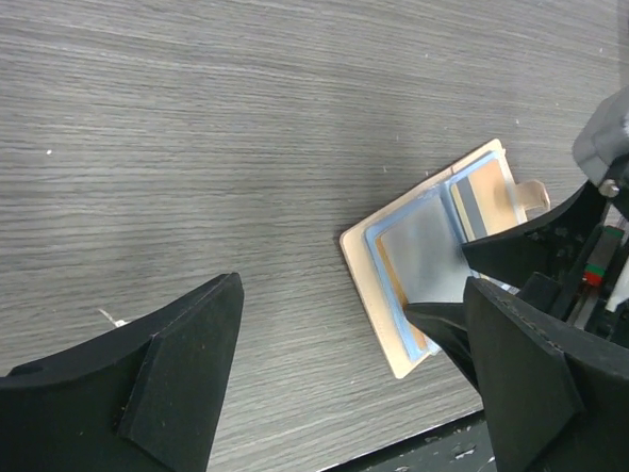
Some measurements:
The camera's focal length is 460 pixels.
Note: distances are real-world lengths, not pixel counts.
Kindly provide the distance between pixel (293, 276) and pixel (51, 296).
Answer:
Approximately 4.4in.
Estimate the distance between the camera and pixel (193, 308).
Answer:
Depth: 4.6in.
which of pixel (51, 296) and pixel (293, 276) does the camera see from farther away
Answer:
Pixel (293, 276) lies farther out.
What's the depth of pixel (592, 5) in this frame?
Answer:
Depth: 15.3in.
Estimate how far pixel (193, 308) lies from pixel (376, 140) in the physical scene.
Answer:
Straight line: 7.6in.
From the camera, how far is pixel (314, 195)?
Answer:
Close to 10.3in.
